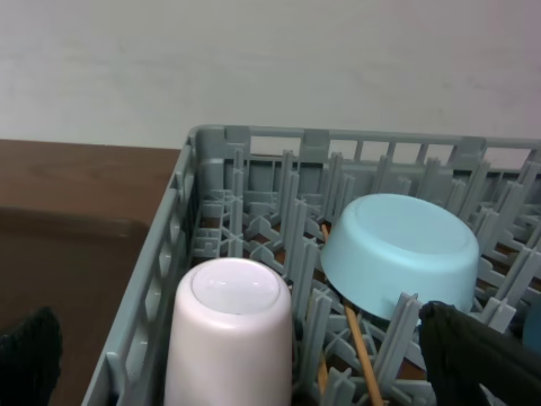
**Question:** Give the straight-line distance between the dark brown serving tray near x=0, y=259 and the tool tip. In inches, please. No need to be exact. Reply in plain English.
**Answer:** From the end effector fingertips to the dark brown serving tray near x=0, y=259 it is 14 inches.

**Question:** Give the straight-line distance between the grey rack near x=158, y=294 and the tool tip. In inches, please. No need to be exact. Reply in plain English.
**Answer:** From the end effector fingertips to the grey rack near x=158, y=294 it is 6 inches.

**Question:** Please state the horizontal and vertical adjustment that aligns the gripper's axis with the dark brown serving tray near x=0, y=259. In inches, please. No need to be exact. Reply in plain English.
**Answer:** To line the gripper up with the dark brown serving tray near x=0, y=259 in its own frame, it should move 9 inches to the left and 5 inches down.

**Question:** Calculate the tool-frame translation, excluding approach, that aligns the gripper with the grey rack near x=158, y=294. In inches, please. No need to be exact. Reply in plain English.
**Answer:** To center the grey rack near x=158, y=294 on the tool axis, the gripper moves 2 inches to the left and 3 inches down.

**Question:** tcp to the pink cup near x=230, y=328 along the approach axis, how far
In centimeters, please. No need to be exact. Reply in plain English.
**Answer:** The forward offset of the pink cup near x=230, y=328 from the gripper's fingertips along the tool axis is 5 centimeters.

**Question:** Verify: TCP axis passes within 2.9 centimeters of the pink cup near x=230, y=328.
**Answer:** No.

